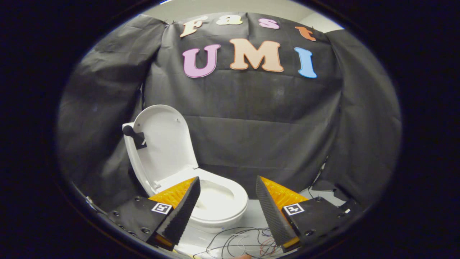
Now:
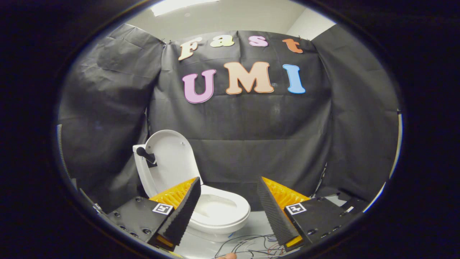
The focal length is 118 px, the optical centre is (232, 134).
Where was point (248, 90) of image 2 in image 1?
[254, 66]
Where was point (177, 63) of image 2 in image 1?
[178, 40]
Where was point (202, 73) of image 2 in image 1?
[205, 48]
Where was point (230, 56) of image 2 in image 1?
[237, 33]
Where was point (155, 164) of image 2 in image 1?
[144, 144]
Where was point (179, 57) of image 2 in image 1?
[181, 34]
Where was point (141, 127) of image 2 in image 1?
[134, 104]
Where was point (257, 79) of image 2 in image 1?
[266, 57]
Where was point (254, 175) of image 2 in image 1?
[254, 159]
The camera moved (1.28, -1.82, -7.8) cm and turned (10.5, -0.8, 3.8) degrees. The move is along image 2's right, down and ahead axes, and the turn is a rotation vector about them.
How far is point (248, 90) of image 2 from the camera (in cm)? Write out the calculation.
Match in image 1: (254, 66)
Lens distortion: too large to triangulate
Depth by eye ≈ 76.2 cm
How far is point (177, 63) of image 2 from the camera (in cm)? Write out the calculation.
Match in image 1: (178, 40)
Lens distortion: too large to triangulate
Depth by eye ≈ 83.3 cm
